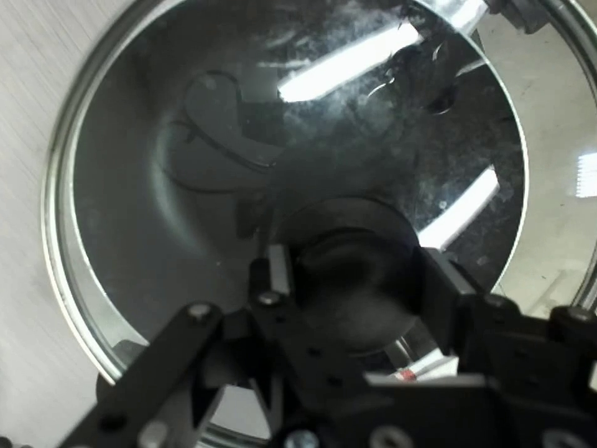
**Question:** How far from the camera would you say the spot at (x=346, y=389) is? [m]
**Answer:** 0.087 m

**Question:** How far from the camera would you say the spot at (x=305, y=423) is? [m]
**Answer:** 0.087 m

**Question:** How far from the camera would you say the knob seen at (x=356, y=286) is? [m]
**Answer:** 0.158 m

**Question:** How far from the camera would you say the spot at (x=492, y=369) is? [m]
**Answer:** 0.097 m

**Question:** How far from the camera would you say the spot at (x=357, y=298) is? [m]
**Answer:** 0.159 m

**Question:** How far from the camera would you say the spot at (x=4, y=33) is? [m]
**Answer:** 0.305 m

